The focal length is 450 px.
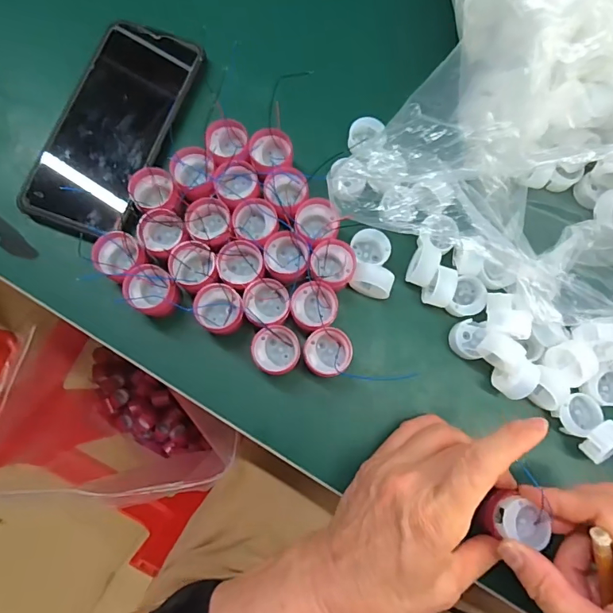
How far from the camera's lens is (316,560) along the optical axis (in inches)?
9.64

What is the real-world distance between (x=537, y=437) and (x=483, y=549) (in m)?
0.08

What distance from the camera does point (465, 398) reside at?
299 mm

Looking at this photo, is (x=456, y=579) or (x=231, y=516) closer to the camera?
(x=456, y=579)

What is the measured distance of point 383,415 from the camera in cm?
29.8

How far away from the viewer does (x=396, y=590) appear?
22.1cm

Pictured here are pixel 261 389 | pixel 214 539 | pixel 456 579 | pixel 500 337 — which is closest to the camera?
pixel 456 579

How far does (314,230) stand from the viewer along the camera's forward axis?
30.7 cm

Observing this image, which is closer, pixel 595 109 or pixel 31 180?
pixel 595 109

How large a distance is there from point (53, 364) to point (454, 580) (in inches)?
26.09

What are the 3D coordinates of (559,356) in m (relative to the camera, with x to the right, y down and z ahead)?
(0.161, 0.032, 0.285)

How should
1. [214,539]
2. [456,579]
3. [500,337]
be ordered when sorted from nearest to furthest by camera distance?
[456,579] < [500,337] < [214,539]

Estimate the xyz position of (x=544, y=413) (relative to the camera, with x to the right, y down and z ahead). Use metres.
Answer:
(0.157, 0.071, 0.296)

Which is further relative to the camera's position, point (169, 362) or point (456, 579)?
point (169, 362)

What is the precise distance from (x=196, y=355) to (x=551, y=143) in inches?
11.10

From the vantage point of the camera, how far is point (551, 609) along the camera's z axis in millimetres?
220

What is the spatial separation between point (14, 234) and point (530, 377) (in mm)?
359

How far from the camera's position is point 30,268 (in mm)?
309

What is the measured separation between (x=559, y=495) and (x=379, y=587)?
0.350 ft

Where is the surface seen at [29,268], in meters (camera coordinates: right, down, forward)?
(-0.191, -0.026, 0.310)

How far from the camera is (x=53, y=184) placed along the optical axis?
318mm

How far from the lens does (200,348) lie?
0.30 meters

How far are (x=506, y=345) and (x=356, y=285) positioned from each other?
101 mm
